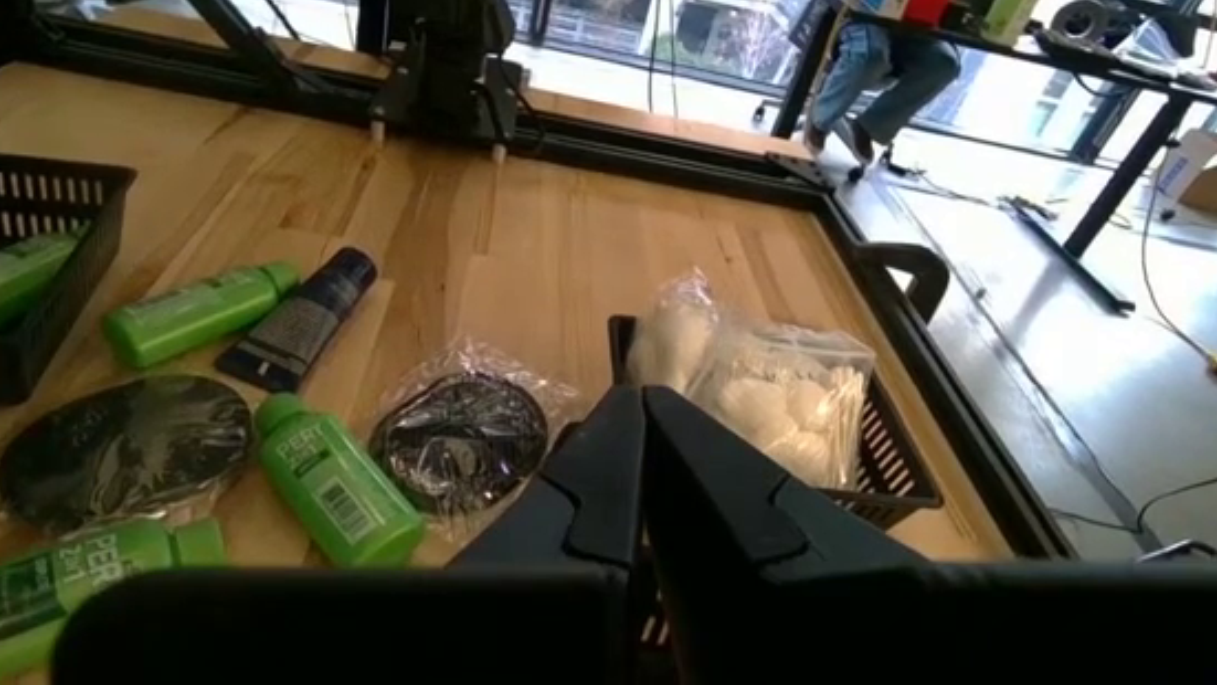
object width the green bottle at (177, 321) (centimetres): 3
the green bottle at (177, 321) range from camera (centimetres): 36
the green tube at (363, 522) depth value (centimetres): 29
